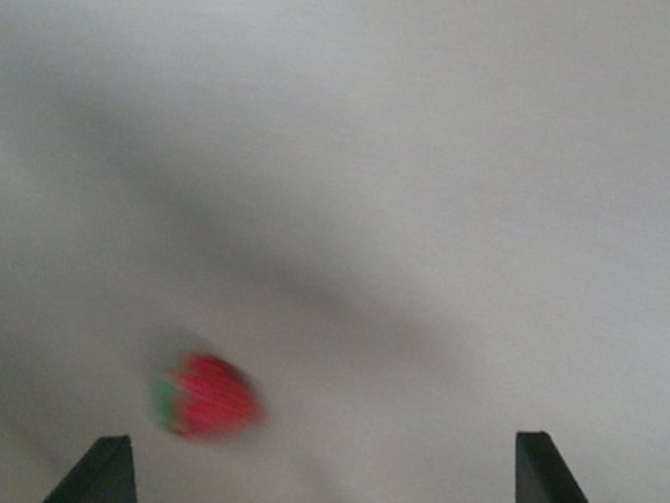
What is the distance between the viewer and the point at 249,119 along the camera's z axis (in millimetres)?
241

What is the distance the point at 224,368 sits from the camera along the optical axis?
247mm

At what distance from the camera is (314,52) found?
0.236 meters

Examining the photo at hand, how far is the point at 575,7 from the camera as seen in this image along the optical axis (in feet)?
0.720

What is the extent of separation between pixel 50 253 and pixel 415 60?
158 mm

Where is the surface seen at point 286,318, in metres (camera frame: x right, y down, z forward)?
(-0.018, 0.024, 0.243)

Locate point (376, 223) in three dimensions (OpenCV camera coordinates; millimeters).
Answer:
(15, -11, 235)

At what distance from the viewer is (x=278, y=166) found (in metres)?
0.240

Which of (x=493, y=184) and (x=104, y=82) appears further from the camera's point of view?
(x=104, y=82)

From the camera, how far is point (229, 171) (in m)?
0.243

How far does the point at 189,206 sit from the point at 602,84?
0.515ft

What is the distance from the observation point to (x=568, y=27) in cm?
22.0

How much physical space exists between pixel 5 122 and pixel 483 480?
0.744 ft

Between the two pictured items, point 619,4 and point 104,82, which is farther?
point 104,82

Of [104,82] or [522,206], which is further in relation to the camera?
[104,82]

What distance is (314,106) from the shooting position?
9.32 inches

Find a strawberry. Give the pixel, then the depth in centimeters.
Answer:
(209,395), 24.3 centimeters

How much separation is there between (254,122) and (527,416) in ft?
0.477
